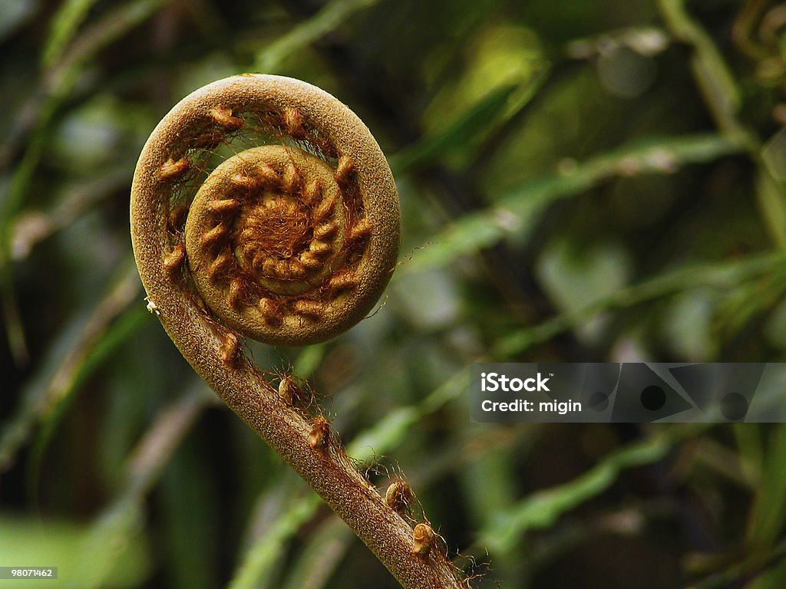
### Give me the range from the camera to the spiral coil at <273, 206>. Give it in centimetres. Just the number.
23.1

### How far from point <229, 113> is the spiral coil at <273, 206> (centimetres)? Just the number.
2.1

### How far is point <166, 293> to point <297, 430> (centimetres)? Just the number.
3.4

